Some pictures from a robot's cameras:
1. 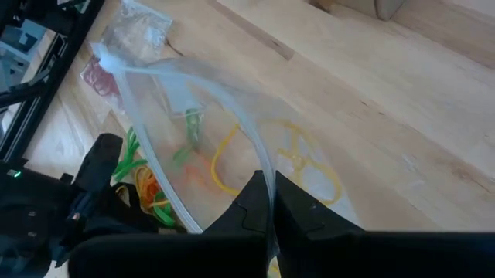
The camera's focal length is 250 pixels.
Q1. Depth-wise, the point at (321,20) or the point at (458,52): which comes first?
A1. point at (458,52)

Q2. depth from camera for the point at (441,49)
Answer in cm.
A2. 18.1

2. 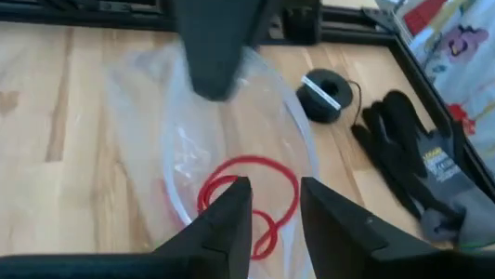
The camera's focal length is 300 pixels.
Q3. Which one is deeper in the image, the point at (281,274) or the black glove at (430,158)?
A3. black glove at (430,158)

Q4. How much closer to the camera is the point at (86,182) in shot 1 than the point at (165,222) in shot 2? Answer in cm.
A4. 7.2

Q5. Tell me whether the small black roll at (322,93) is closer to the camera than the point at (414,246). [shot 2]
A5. No.

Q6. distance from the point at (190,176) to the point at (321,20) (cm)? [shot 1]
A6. 21.1

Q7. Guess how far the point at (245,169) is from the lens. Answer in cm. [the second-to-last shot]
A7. 25.1

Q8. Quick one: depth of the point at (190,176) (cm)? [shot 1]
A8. 28.7

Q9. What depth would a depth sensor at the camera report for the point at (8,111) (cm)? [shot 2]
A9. 29.5

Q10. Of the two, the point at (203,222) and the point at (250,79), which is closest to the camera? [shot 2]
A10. point at (203,222)

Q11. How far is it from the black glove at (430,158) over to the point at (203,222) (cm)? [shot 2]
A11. 40.3

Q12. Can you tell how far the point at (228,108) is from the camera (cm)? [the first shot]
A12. 27.3

